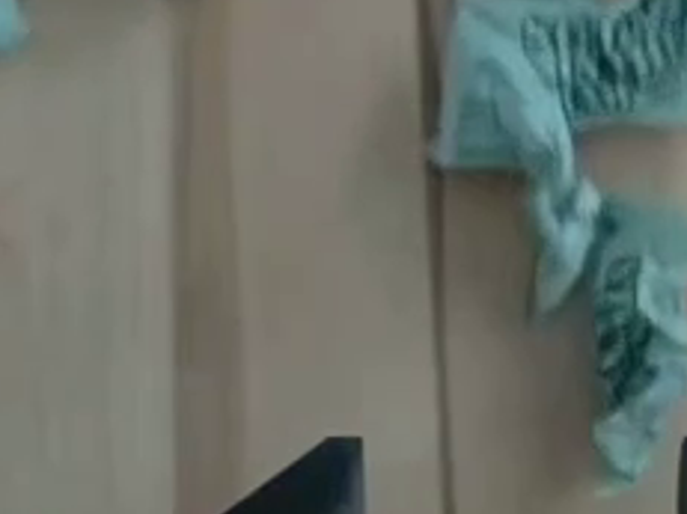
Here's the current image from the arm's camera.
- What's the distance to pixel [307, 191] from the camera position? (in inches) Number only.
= 6.6
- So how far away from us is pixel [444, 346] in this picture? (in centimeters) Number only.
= 16.0
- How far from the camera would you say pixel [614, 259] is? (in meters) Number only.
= 0.149
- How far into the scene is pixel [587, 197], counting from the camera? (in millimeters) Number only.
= 151
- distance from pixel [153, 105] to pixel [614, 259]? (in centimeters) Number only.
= 8.3
